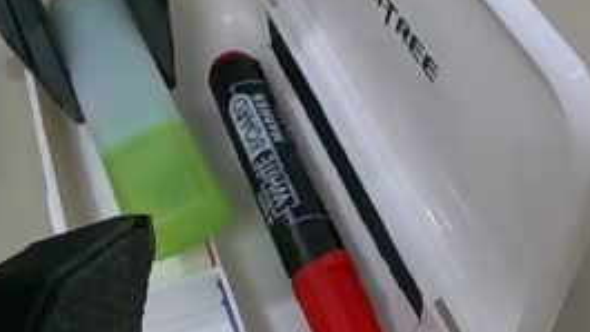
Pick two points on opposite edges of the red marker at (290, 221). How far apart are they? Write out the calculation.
True size ≈ 1.6 cm
Edge pixels: (270, 230), (323, 207)
Apparent size = √((323 - 270)² + (230 - 207)²) = 58 px
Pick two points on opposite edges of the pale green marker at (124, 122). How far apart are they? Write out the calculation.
True size ≈ 2.4 cm
Edge pixels: (94, 138), (169, 99)
Apparent size = √((169 - 94)² + (138 - 99)²) = 85 px
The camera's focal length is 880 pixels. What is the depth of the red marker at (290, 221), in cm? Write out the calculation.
Distance from the camera = focal length × true size / apparent size = 880 × 1.6 / 58 = 24.3 cm
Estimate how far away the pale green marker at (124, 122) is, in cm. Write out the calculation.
Distance from the camera = focal length × true size / apparent size = 880 × 2.4 / 85 = 24.8 cm
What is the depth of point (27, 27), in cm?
25.7
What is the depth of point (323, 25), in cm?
26.9
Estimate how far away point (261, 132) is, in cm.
25.6
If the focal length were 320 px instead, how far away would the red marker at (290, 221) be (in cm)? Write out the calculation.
Distance from the camera = focal length × true size / apparent size = 320 × 1.6 / 58 = 8.8 cm
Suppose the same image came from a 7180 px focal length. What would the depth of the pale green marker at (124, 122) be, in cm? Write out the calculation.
Distance from the camera = focal length × true size / apparent size = 7180 × 2.4 / 85 = 202.7 cm
